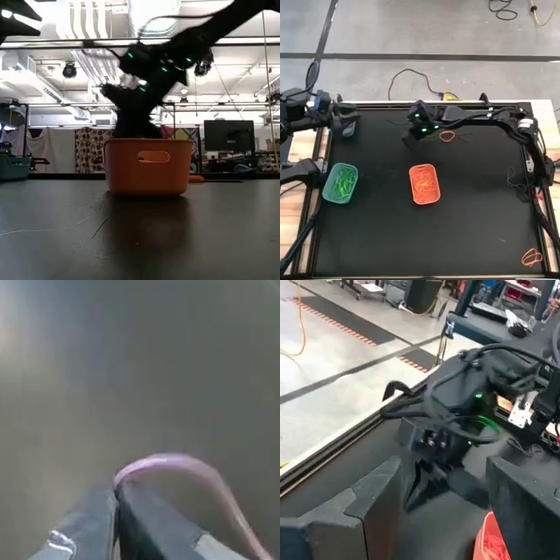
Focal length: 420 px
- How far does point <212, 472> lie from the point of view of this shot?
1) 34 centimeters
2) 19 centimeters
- 2
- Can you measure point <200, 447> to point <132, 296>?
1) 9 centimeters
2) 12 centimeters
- 1
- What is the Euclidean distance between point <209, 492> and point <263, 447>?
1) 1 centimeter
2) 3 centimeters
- 2
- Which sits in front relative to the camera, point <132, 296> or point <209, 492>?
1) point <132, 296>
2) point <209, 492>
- 2
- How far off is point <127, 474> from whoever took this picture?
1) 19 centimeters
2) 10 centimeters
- 1
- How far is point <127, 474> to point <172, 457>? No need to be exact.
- 2 centimeters
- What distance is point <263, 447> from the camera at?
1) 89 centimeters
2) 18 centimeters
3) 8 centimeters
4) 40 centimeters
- 2
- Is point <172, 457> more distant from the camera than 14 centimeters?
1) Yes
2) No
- 1
